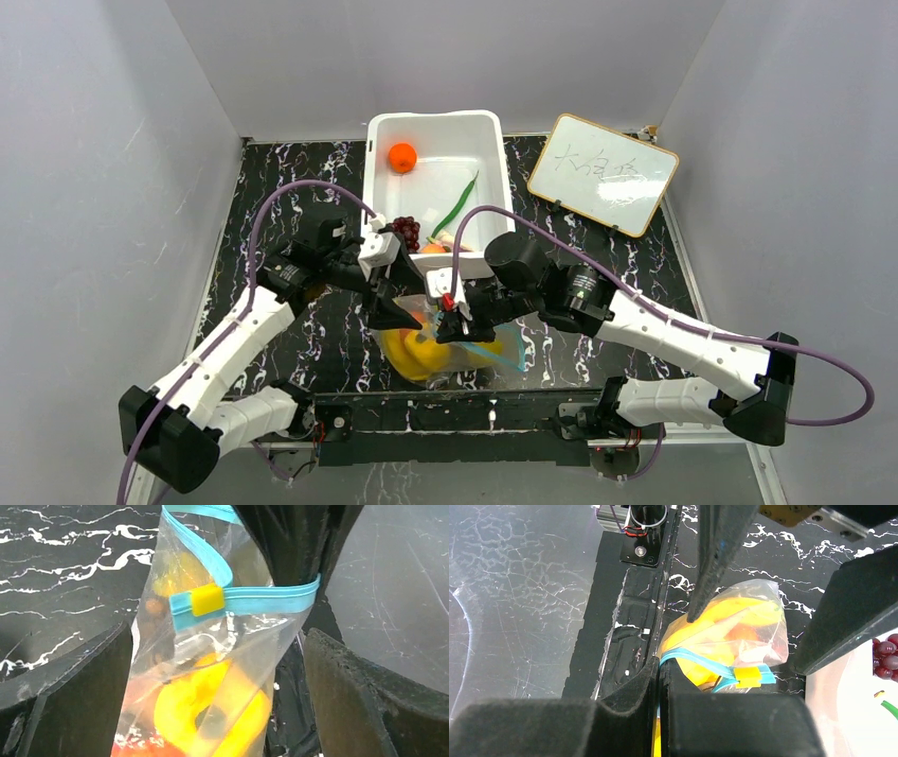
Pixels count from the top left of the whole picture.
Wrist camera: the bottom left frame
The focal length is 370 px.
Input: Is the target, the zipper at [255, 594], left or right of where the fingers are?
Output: right
